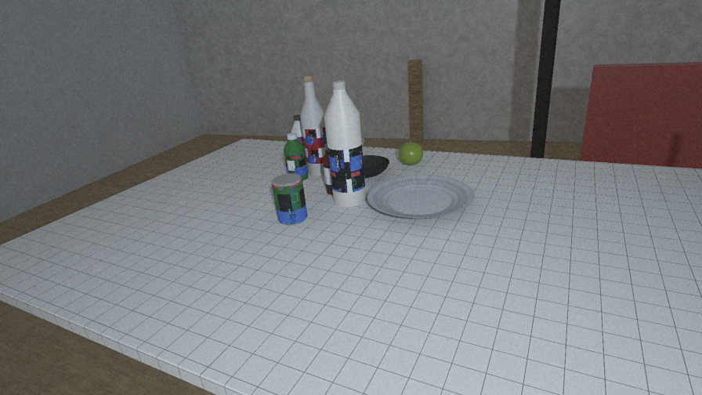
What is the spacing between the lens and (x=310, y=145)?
49.98 inches

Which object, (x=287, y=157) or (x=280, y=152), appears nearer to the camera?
(x=287, y=157)

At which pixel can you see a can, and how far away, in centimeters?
(289, 199), 98.0 centimeters

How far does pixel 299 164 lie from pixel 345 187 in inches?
10.02

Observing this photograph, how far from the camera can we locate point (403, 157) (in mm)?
1292

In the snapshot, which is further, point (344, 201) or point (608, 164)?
point (608, 164)

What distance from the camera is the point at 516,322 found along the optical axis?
645 millimetres

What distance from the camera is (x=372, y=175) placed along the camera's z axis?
1223mm

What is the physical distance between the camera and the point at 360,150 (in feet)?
3.410

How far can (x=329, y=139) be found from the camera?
102.3cm

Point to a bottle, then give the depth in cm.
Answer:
(345, 148), 101.5 cm

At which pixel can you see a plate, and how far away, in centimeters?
[421,196], 109.1 centimeters

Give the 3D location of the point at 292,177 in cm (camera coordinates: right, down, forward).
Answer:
(-14.1, -4.8, 100.1)

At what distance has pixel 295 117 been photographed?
4.513 feet

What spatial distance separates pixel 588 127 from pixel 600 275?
1.373 m

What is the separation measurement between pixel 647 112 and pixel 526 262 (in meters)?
1.410

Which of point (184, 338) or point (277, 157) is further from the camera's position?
point (277, 157)

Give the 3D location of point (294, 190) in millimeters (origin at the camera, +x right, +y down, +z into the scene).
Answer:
(-132, -16, 978)

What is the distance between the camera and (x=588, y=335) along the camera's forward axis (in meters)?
0.609

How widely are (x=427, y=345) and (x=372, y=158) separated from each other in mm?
792
